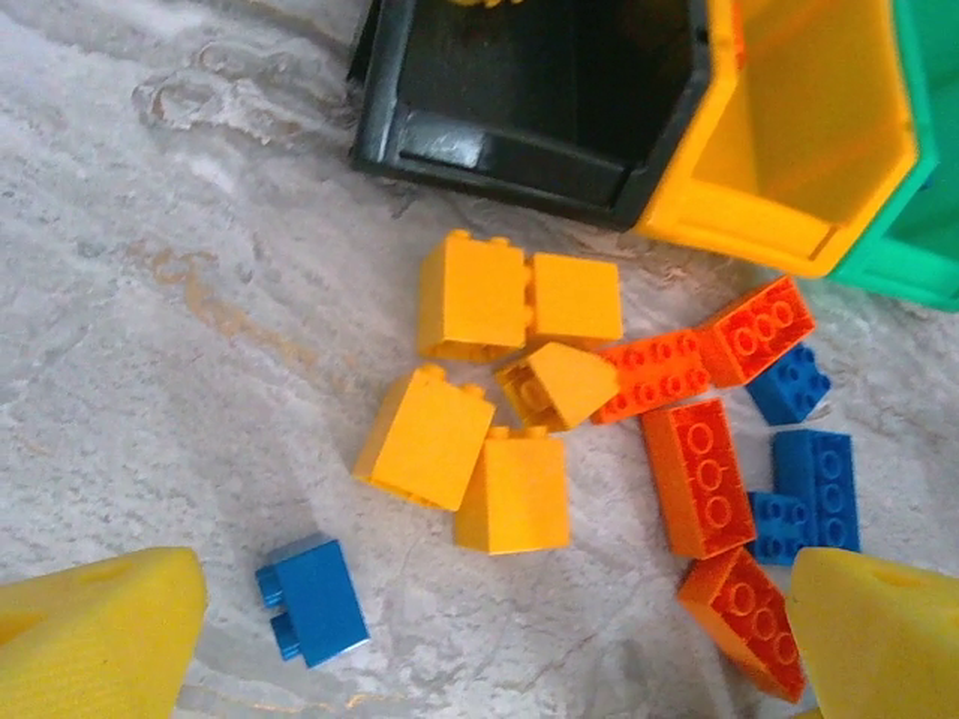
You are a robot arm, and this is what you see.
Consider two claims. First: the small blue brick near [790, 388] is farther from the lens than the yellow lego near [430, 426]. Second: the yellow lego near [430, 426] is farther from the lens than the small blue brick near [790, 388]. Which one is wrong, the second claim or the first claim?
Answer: The second claim.
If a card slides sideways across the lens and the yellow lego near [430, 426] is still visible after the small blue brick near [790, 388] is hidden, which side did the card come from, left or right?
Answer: Right.
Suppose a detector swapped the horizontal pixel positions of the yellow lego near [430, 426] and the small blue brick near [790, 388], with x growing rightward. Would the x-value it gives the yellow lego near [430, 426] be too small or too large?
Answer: Too large.
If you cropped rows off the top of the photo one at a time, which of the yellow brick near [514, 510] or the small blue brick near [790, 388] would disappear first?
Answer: The small blue brick.
